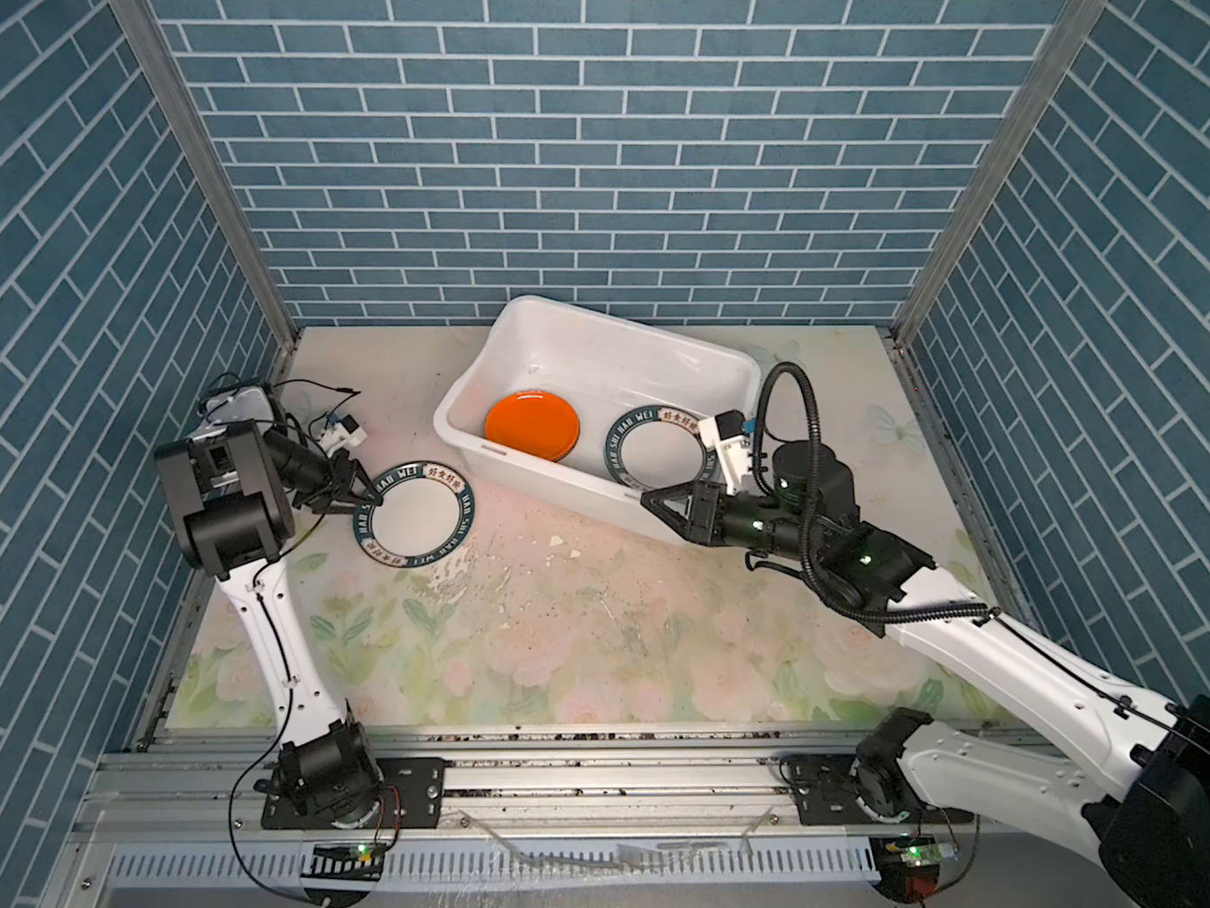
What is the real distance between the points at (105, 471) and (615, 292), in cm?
82.0
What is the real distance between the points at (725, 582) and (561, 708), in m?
0.286
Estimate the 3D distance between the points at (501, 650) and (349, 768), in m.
0.246
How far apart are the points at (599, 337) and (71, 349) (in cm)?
70.3
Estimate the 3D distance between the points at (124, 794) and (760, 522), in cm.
79.9
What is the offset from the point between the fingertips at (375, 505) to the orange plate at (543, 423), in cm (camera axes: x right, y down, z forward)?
25.1, -12.0, 8.2
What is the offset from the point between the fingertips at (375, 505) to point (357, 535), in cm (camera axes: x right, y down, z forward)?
-1.5, 3.8, -3.5
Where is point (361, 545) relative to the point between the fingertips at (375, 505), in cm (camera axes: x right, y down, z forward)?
-0.7, 5.1, -4.1
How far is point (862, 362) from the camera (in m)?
1.210
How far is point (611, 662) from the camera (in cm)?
85.2
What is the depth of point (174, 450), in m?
0.620
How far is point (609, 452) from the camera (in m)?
1.037
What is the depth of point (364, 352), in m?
1.218
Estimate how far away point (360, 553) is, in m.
0.942
